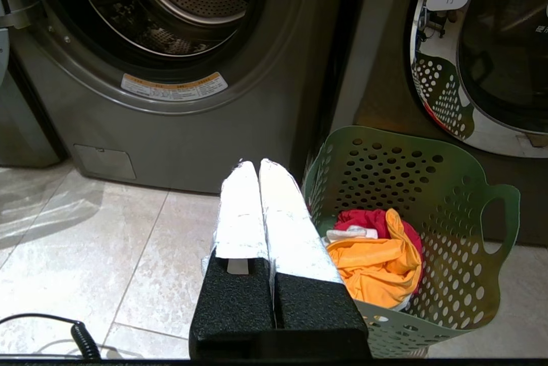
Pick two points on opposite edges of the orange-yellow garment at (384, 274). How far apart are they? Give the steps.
Real span ≈ 13.8 cm
Opposite edges: (366, 238), (399, 303)
Span in the image = sqrt((399 - 366)^2 + (303 - 238)^2) = 73 px
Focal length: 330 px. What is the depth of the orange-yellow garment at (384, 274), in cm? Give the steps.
Distance = focal length * real span / span in the image = 330 * 13.8 / 73 = 62.4 cm
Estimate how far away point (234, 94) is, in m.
0.718
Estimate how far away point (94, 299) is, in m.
0.788
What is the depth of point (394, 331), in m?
0.487
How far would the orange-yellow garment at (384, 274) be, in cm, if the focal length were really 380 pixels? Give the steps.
Distance = focal length * real span / span in the image = 380 * 13.8 / 73 = 71.8 cm
